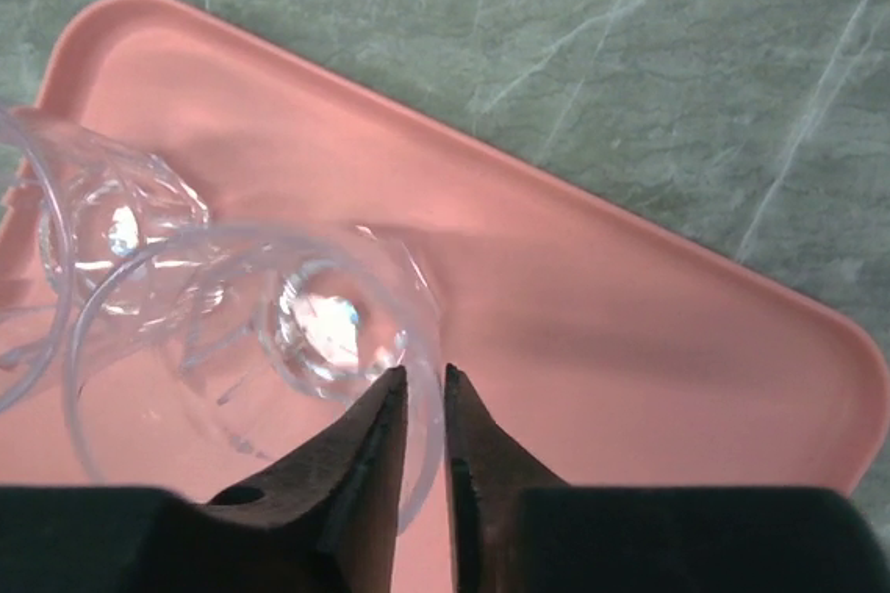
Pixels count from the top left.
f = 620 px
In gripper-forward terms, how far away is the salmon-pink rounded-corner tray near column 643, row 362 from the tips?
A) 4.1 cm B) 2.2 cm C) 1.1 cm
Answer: A) 4.1 cm
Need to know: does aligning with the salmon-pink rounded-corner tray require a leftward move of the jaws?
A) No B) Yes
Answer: A) No
